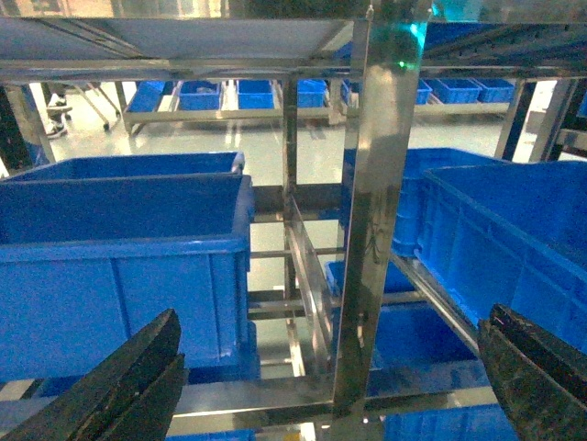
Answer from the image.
Prompt: Depth estimate for the spot at <335, 425>, please.
Response: approximately 0.435 meters

Prompt: Farther one, the spot at <355, 399> or the spot at <345, 267>?
Response: the spot at <355, 399>

Prompt: the spot at <142, 348> or the spot at <129, 276> nearer to camera
Response: the spot at <142, 348>

Prompt: Estimate depth: the spot at <430, 158>.
Response: approximately 1.114 meters

Prompt: How far does the spot at <532, 308> lie from the point of view of this shot?
Response: approximately 0.402 meters

